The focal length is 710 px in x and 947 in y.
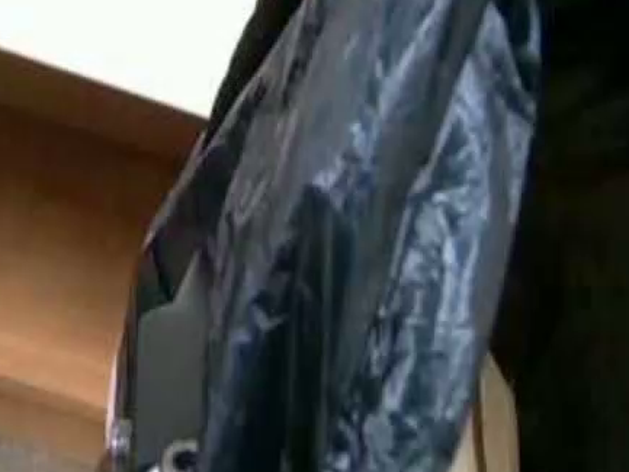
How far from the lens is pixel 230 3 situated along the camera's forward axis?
1.259ft

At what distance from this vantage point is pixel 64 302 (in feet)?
1.867

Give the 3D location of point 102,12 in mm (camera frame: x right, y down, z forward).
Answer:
(-115, -92, 377)

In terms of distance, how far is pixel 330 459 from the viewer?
0.249 ft

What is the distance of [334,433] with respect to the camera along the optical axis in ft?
0.251

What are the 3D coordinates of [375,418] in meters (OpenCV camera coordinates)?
(0.006, 0.015, 0.078)

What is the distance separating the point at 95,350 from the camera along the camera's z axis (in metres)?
0.549

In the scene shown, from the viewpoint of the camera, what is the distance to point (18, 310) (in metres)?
0.546

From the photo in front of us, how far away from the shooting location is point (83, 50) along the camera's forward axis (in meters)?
0.385

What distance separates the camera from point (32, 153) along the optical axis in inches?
26.70

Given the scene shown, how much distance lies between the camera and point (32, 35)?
0.378 metres
